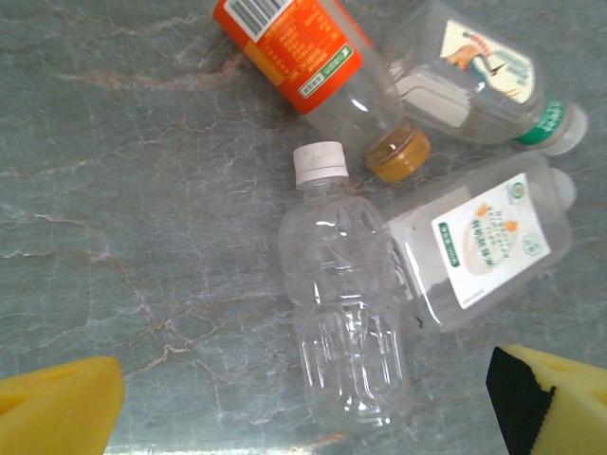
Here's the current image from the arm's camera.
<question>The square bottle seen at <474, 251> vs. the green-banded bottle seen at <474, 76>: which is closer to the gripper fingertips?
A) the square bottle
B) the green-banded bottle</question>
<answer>A) the square bottle</answer>
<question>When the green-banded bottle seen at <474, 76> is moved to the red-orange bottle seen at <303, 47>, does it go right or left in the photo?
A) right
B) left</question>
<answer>B) left</answer>
